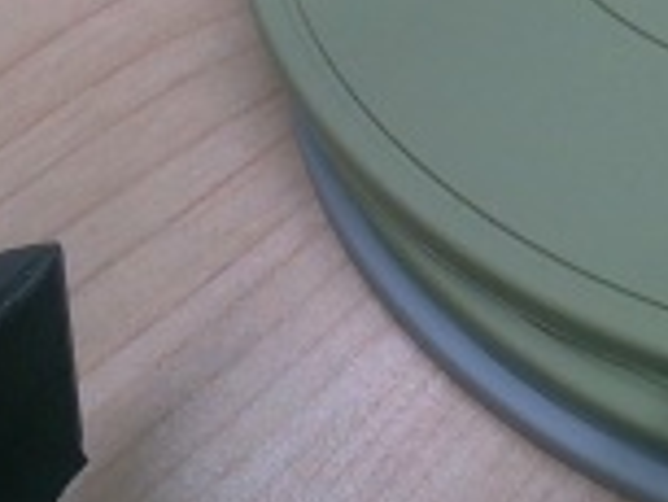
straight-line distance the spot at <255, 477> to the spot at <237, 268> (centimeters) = 2.7
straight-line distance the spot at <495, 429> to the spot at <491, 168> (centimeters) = 3.2
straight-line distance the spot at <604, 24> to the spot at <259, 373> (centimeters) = 5.8
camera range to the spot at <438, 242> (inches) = 3.8
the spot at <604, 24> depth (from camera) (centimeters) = 10.8
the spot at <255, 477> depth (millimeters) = 109
